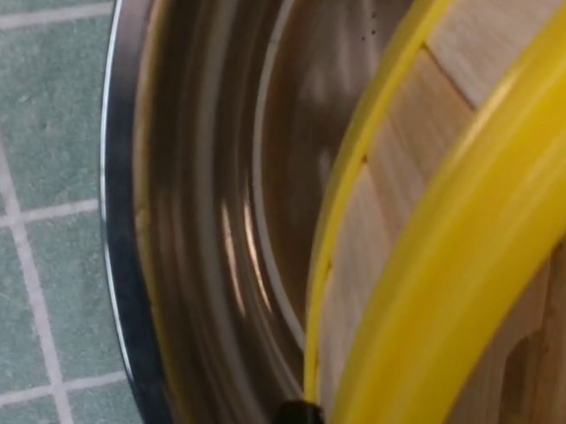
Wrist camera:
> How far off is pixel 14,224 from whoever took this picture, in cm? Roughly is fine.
20 cm
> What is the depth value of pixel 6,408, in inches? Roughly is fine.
8 in
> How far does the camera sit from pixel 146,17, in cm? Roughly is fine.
16 cm
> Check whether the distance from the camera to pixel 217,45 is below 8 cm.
no
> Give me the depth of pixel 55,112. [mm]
199 mm
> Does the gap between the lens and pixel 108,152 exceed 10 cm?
yes
